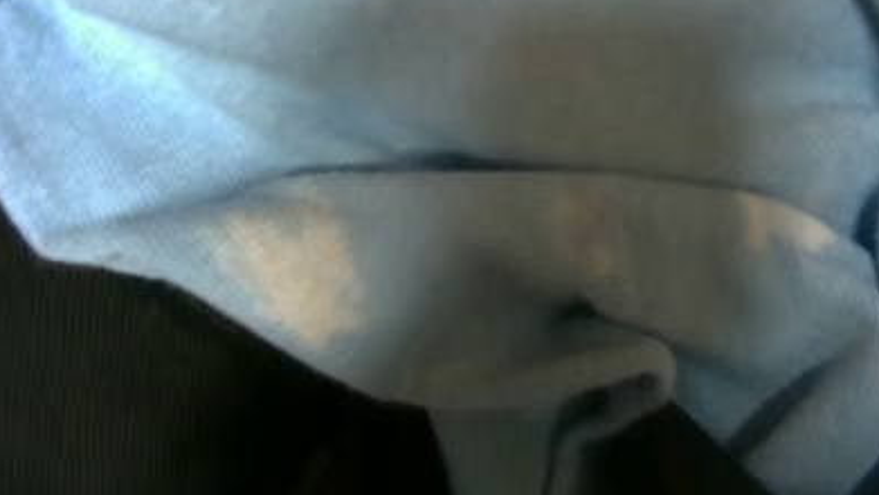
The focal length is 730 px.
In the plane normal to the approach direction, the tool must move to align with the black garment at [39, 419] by 0.056 m left and 0.004 m up.
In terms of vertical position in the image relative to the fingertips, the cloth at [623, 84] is further up.
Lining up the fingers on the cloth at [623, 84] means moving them 0.014 m right and 0.046 m up.
